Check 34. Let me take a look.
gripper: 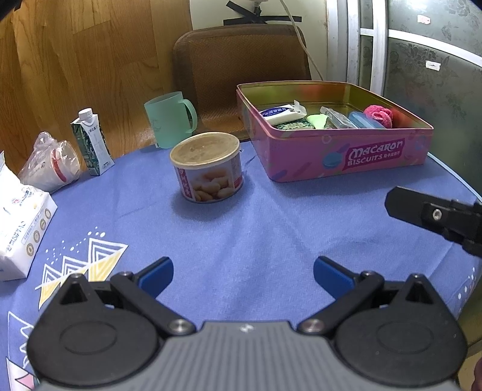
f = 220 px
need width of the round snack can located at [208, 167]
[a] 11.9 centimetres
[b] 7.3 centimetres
b
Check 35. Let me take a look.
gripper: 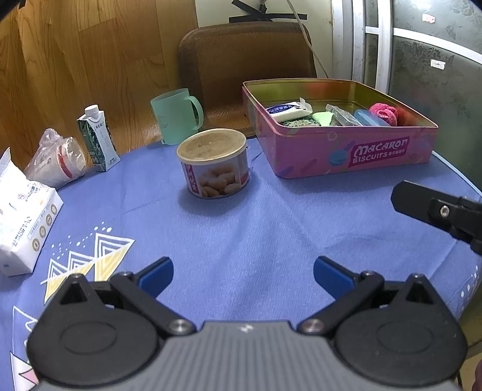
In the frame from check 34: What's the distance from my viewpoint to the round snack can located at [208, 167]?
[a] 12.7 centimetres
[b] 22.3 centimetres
b
